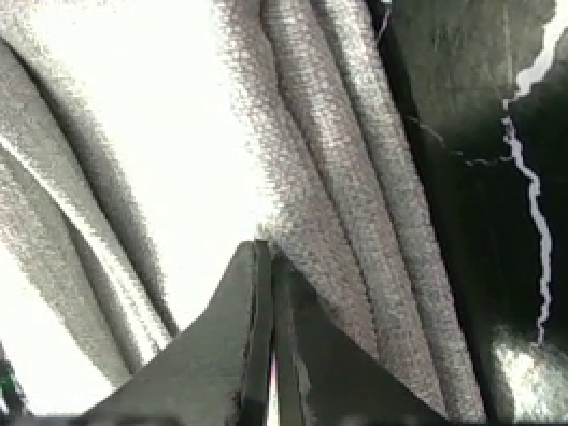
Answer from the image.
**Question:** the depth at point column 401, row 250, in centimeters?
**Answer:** 12.5 cm.

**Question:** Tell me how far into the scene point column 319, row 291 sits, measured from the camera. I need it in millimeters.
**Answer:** 127 mm.

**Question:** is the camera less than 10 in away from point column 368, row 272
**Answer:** Yes.

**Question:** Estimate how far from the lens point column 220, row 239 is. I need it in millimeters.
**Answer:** 153 mm.

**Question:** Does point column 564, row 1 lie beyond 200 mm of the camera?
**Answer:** No.

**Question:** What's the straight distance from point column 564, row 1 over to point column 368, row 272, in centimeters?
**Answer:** 5.2 cm.

